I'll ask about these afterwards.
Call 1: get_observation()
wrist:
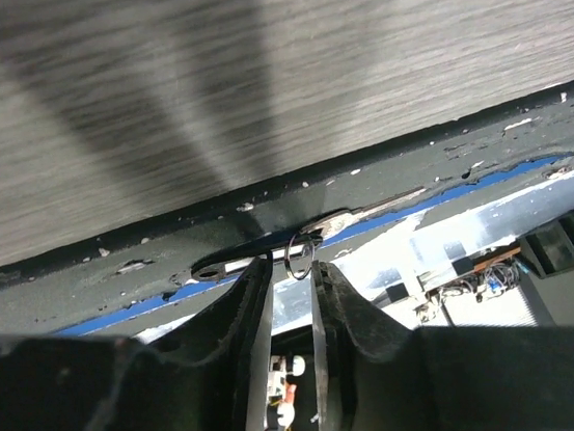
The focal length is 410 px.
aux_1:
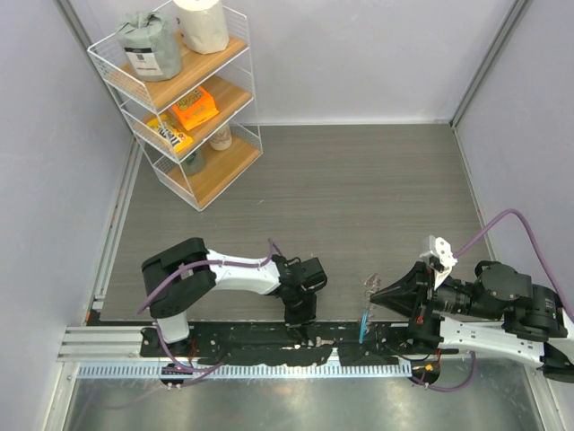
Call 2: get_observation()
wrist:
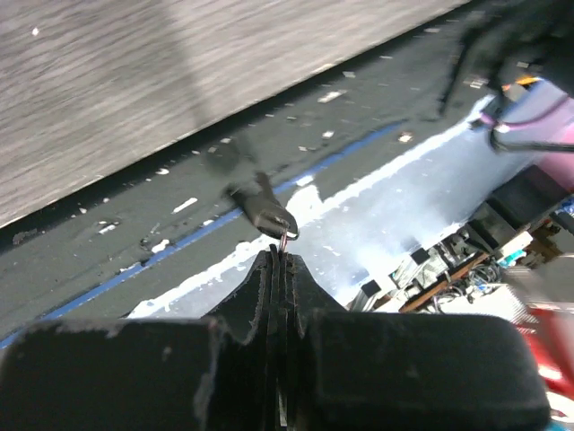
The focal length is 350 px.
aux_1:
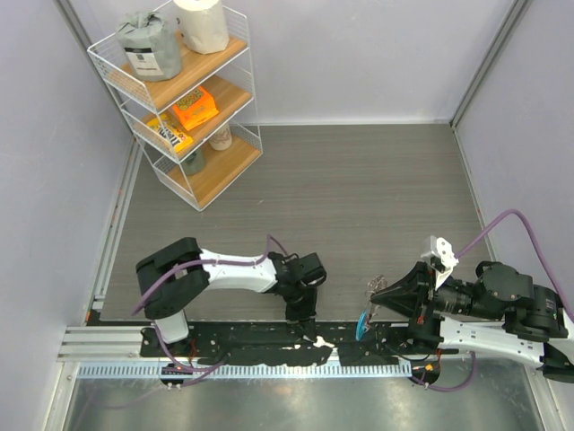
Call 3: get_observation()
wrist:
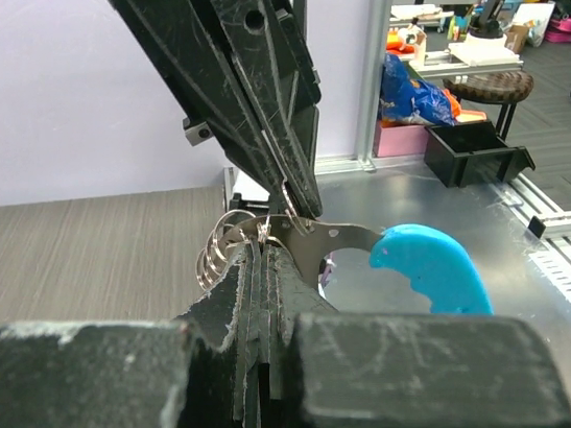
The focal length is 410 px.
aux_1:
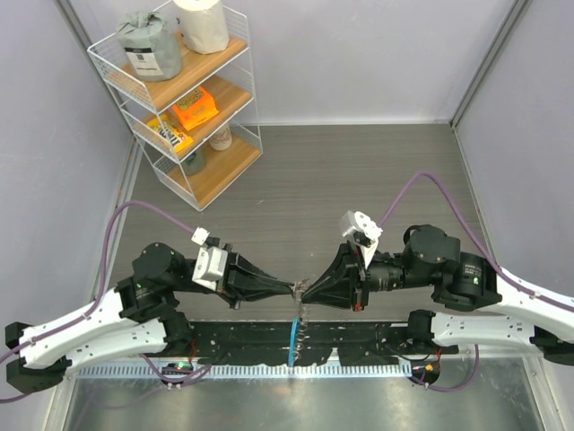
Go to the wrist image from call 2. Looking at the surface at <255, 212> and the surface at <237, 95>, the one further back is the surface at <255, 212>.
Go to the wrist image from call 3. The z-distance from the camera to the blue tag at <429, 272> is 16.8cm.
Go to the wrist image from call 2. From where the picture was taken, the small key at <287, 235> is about 16.4cm away.
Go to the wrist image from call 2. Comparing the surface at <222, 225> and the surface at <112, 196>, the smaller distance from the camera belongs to the surface at <112, 196>.
